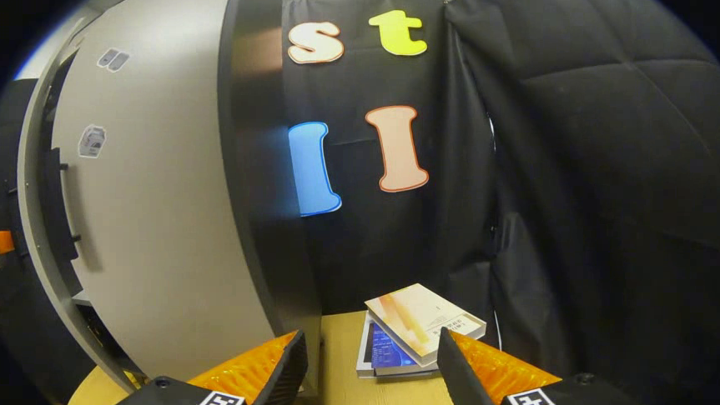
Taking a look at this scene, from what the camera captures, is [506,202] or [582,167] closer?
[582,167]

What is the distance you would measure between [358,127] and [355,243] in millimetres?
404

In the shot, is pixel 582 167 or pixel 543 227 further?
pixel 543 227

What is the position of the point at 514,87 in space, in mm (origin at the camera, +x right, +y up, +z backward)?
(416, 374, -578)

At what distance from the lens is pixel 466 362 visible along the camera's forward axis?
91 mm

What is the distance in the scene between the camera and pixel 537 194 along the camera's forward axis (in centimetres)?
62.6

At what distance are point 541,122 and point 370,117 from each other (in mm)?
494

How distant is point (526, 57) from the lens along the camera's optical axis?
18.87 inches

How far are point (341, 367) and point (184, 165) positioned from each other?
1.839 ft

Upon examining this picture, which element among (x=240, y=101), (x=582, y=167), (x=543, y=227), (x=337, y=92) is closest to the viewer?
(x=240, y=101)

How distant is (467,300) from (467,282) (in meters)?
0.08

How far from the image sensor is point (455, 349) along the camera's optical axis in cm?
10.4

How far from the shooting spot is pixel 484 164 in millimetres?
809

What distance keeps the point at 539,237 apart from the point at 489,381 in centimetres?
76.8

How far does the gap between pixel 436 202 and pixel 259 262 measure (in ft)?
2.33

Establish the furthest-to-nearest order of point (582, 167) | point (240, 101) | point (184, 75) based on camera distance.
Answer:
point (582, 167) → point (240, 101) → point (184, 75)

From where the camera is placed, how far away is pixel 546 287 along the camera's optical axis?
0.65m

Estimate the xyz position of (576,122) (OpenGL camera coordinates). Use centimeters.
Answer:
(46.3, 21.3, -41.1)

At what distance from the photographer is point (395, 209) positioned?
83.3cm

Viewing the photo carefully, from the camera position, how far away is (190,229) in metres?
0.24

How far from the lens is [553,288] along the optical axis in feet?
2.01

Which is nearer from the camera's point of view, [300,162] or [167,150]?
[167,150]

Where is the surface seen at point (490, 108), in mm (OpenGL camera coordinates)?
(414, 355, -740)
